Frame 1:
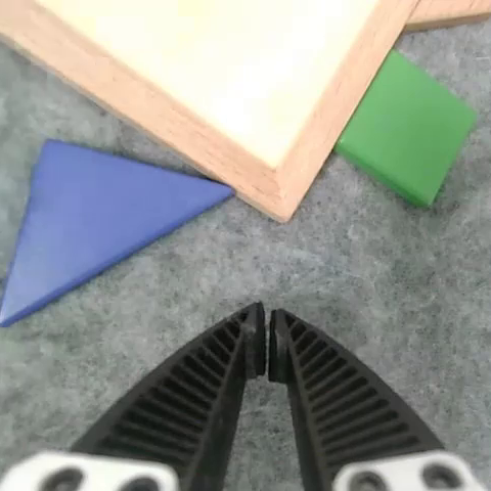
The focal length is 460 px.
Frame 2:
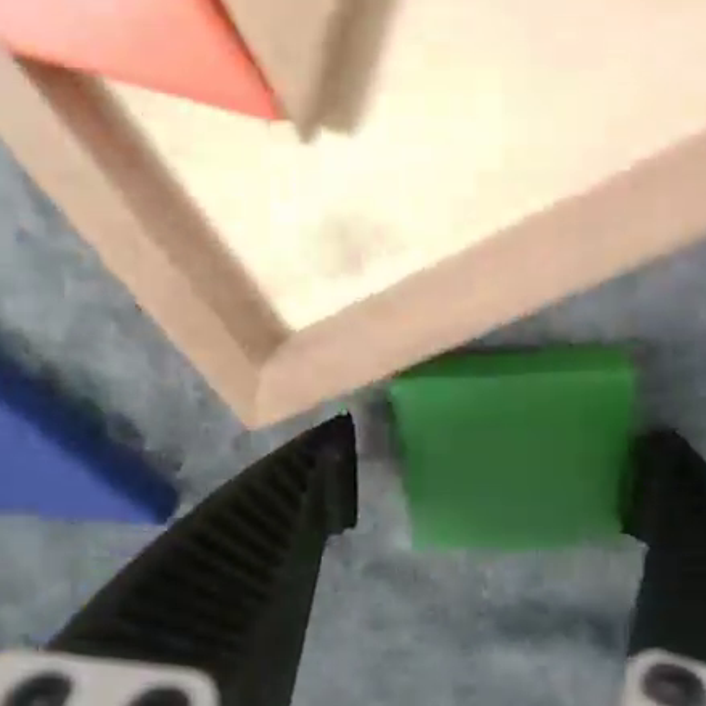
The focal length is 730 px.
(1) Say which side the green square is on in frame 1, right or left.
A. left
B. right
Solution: B
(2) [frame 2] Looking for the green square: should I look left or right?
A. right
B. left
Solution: A
